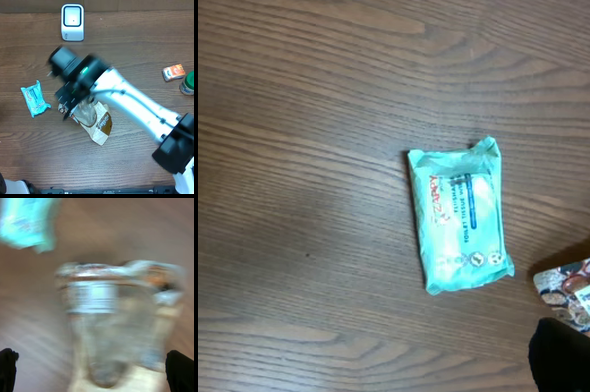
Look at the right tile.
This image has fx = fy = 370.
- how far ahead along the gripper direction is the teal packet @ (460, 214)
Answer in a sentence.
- Ignoring sideways offset, the teal packet @ (460, 214) is ahead of the fingertips along the gripper's axis by 0.203 m.
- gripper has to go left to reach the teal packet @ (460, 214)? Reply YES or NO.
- NO
